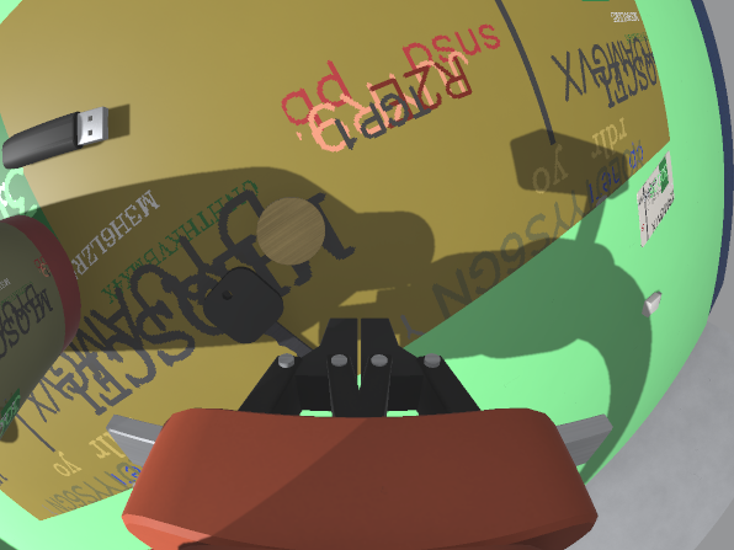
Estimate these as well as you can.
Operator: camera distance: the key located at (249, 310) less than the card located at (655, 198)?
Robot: yes
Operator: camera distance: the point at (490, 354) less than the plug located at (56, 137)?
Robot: no
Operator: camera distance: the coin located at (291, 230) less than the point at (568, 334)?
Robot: yes
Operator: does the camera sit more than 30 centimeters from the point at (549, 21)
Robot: no
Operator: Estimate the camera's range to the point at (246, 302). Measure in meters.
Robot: Looks like 0.116 meters.
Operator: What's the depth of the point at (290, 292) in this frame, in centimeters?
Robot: Approximately 12.3 centimeters.
